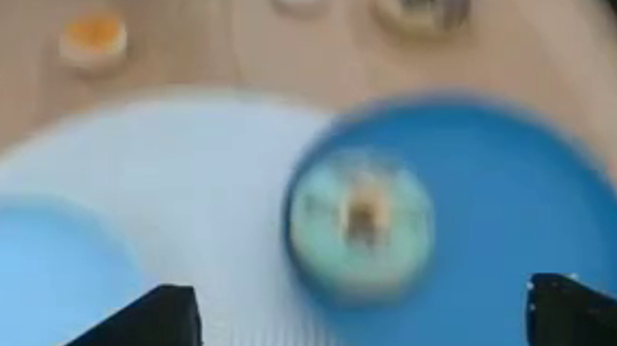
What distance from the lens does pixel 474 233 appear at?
0.411 metres

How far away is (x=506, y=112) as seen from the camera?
17.34 inches

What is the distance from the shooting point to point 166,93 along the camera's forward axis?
0.497 m

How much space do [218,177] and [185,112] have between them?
2.48 inches

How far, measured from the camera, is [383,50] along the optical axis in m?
0.525

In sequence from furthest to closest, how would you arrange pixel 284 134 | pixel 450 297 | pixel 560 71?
pixel 560 71 > pixel 284 134 > pixel 450 297

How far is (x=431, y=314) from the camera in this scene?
14.85 inches

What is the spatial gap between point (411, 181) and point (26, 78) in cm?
29.5

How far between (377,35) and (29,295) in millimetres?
310

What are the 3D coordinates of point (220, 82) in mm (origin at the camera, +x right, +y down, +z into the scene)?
(-64, -65, 504)

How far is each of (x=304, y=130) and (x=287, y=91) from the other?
0.129 feet

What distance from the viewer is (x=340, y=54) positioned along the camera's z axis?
0.521m

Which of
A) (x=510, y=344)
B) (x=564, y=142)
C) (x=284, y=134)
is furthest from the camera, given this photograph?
(x=284, y=134)

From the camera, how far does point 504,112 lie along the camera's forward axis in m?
0.441

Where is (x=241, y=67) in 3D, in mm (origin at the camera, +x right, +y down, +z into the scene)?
(-49, -78, 513)

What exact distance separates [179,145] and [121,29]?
120 mm

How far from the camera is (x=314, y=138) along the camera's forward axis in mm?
468

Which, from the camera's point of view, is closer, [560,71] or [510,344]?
[510,344]

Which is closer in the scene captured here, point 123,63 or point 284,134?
point 284,134

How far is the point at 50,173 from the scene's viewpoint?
0.451 meters

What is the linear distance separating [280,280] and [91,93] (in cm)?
20.7

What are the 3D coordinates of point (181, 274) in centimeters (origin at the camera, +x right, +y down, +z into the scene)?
(-7.5, 5.9, 40.6)

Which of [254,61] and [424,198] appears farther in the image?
[254,61]
